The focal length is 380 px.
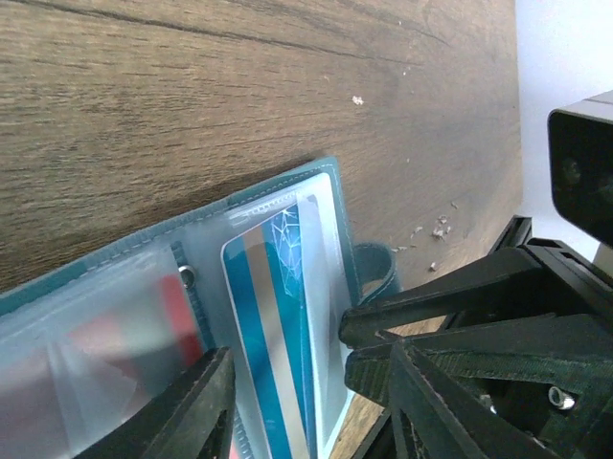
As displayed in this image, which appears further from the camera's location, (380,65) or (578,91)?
(578,91)

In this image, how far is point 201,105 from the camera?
0.10 meters

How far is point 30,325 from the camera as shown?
66mm

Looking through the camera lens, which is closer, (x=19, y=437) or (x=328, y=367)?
(x=19, y=437)

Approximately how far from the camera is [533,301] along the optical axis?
0.15m

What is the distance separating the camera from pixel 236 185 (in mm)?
115

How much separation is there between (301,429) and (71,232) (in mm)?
86

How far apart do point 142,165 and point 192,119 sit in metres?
0.02

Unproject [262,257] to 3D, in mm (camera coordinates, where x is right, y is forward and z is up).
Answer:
(-13, 102, -7)

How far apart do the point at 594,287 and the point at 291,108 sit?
0.12 meters

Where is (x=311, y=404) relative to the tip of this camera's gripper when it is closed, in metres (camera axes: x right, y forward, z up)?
(0.000, 0.025, -0.020)

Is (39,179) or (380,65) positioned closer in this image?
(39,179)

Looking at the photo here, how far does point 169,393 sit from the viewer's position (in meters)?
0.07

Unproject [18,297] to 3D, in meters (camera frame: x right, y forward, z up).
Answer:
(-0.055, 0.070, -0.012)

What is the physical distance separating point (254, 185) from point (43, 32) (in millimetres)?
63

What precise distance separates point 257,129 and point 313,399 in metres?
0.09

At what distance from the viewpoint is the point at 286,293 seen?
0.11 m

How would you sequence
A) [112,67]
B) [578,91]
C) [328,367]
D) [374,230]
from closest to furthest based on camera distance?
[112,67]
[328,367]
[374,230]
[578,91]

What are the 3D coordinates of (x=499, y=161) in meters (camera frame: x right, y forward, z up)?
(0.216, 0.426, 0.082)

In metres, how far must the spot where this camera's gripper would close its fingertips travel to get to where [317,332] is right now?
0.03

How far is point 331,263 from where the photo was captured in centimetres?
13.7

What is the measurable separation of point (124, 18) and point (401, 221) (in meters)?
0.16

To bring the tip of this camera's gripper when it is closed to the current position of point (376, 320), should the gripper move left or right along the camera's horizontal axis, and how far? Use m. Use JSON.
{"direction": "right", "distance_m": 0.025}

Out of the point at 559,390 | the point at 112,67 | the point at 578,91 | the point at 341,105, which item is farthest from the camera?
the point at 578,91

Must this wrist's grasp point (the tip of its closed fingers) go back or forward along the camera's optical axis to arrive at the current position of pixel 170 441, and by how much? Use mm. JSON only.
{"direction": "back", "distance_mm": 38}

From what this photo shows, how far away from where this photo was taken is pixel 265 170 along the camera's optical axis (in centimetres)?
12.6

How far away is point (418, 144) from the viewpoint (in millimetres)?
232
